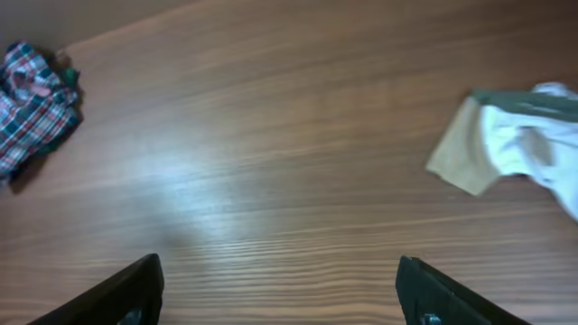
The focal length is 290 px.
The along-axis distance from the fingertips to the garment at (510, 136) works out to 287 mm.
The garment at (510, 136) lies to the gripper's right.
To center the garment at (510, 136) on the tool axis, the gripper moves 290 mm right and 56 mm down.
